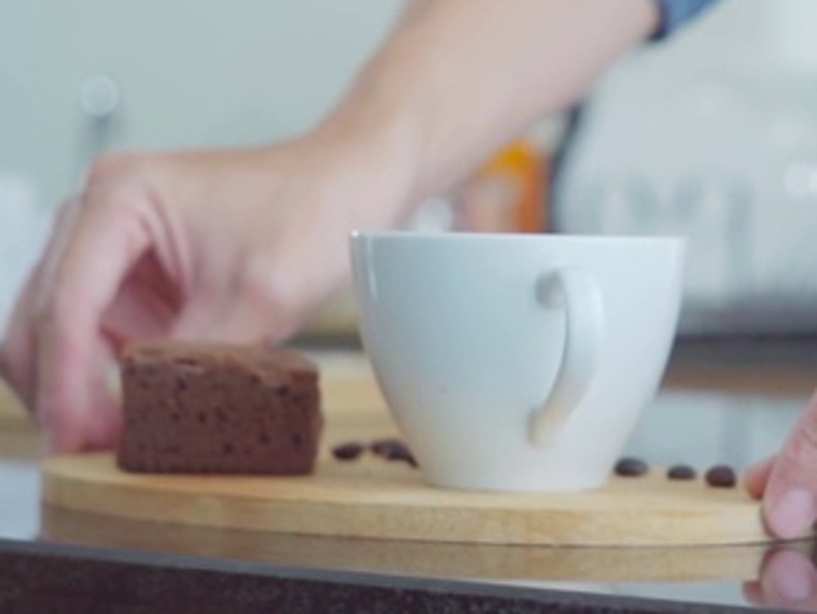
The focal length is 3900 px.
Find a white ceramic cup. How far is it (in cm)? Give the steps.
Location: (517, 349)
Edges: (362, 342), (667, 354)
Size in pixels = sqrt((667 - 362)^2 + (354 - 342)^2) = 305 px
True size ≈ 8.5 cm
Distance = focal length * true size / size in pixels = 3900 * 8.5 / 305 = 108.7 cm
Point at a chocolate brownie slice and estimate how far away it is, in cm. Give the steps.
Location: (216, 409)
Edges: (121, 404), (319, 414)
Size in pixels = sqrt((319 - 121)^2 + (414 - 404)^2) = 198 px
True size ≈ 5.9 cm
Distance = focal length * true size / size in pixels = 3900 * 5.9 / 198 = 116.2 cm
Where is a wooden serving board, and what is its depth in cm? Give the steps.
Location: (409, 504)
Edges: (43, 489), (760, 525)
Size in pixels = sqrt((760 - 43)^2 + (525 - 489)^2) = 718 px
True size ≈ 19.7 cm
Distance = focal length * true size / size in pixels = 3900 * 19.7 / 718 = 107.0 cm
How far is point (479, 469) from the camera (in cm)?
109.8
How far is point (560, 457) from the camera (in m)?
1.100
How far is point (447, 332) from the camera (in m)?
1.089
